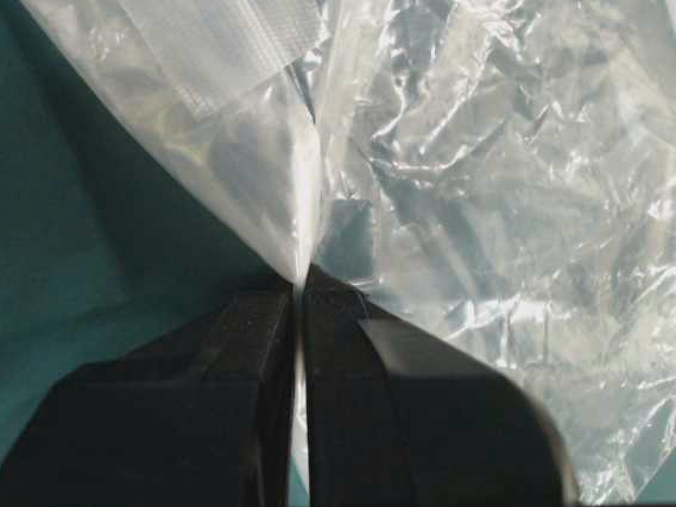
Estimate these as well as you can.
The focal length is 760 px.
### Range to the point at x=56, y=233? Round it.
13 centimeters.

### What distance is the point at x=76, y=192 from the camera at? Round it.
13 centimeters.

### Camera distance of the point at x=73, y=183? Round it.
13 centimeters.

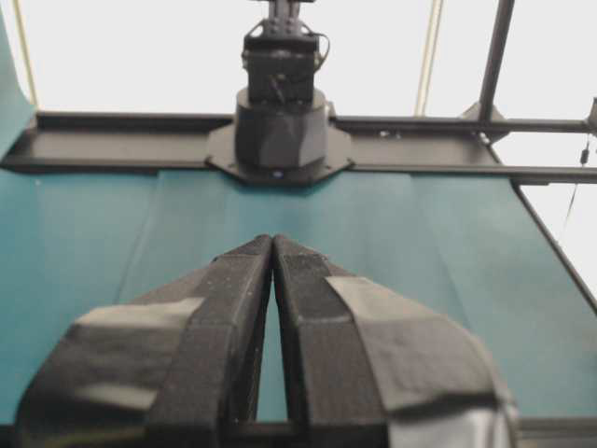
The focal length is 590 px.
### Range to the point at x=558, y=301? Round it.
60 centimeters.

### What distance is the point at x=181, y=22 from the camera at? Round it.
109 centimeters.

### Camera distance of the point at x=403, y=227? Round it.
72 centimeters.

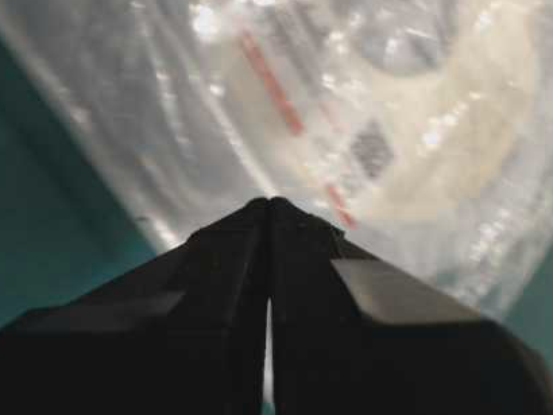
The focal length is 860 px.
### Range to the point at x=221, y=89? Round it.
22 centimeters.

### What distance is the point at x=441, y=20 from the camera at? Round it.
27 centimeters.

### Camera distance of the point at x=140, y=256? Round it.
20 centimeters.

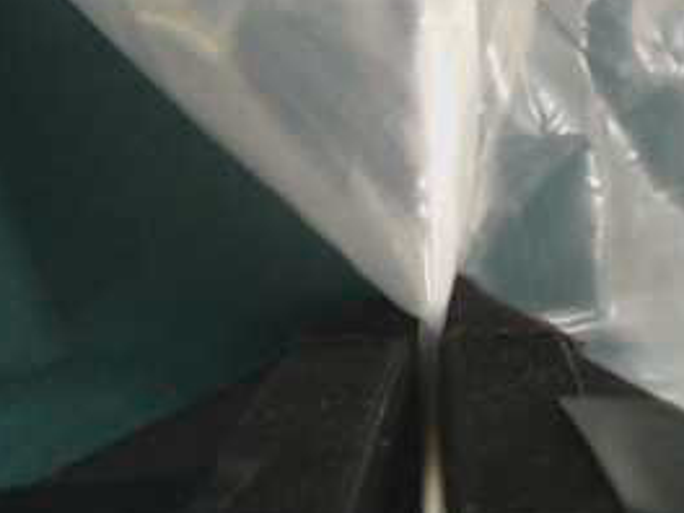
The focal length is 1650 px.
### Range to the point at x=260, y=71? Round it.
16 centimeters.

### What distance is the point at x=262, y=304 from the camera at? Round it.
17 centimeters.

### Camera distance of the point at x=584, y=239? Round it.
18 centimeters.

